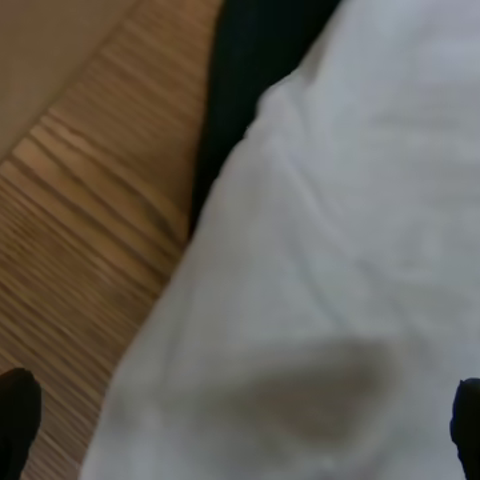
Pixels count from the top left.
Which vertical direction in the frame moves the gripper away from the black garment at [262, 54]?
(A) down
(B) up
A
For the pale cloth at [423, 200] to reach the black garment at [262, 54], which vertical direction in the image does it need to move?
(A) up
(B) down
A
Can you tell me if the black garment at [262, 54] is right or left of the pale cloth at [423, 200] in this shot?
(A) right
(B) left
B
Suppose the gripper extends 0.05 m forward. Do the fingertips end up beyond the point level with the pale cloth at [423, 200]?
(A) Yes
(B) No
B
